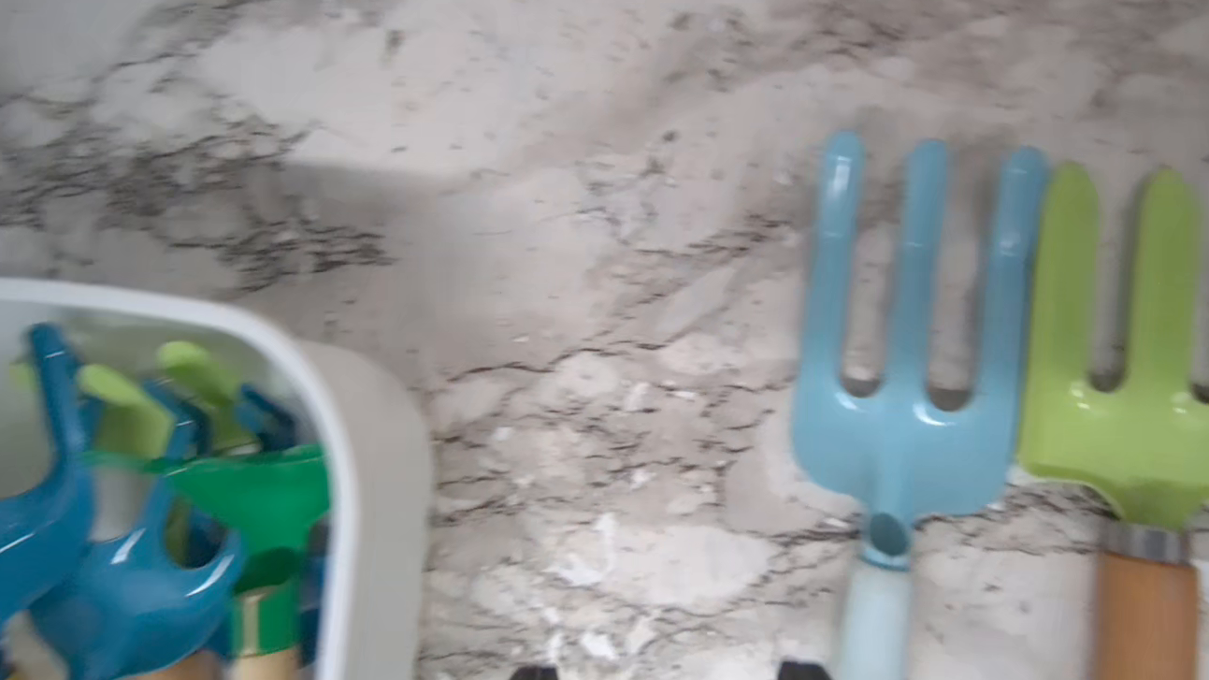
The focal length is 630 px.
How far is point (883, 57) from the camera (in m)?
0.193
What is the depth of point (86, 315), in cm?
18.0
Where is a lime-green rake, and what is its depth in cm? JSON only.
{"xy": [1165, 450], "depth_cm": 17.4}
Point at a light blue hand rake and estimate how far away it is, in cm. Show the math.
Location: (922, 461)
Edge pixels: (793, 434), (1009, 461)
Span in pixels = sqrt((1009 - 793)**2 + (461 - 434)**2) = 218 px
Physical span ~ 6.0 cm
Depth = focal length * physical span / span in pixels = 630 * 6.0 / 218 = 17.3 cm
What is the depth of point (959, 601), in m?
0.189
